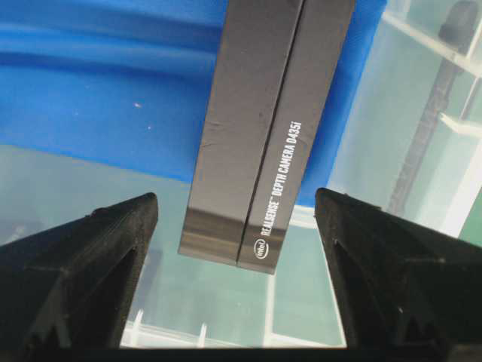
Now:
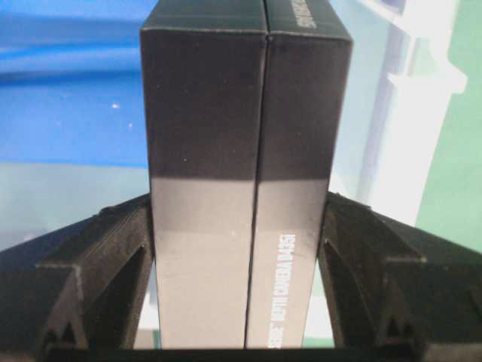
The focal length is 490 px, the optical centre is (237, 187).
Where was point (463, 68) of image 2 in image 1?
out of view
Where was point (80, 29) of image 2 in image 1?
[116, 20]
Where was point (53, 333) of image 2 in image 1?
on the gripper
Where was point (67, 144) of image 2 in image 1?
[80, 137]
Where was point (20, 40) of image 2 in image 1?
[52, 22]
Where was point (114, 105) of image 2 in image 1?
[136, 105]
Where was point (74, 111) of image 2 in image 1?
[93, 104]
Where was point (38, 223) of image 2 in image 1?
[34, 215]
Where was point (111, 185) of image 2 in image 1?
[118, 187]
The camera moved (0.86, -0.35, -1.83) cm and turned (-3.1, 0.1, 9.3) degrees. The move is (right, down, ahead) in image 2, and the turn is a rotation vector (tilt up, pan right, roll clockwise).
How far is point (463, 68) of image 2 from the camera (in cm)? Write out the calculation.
Same point in image 1: out of view, so can't triangulate
Estimated depth ≈ 34.7 cm
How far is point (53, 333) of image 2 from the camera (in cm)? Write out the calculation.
Same point in image 1: it moves with the camera, so can't triangulate
Estimated depth ≈ 8.2 cm
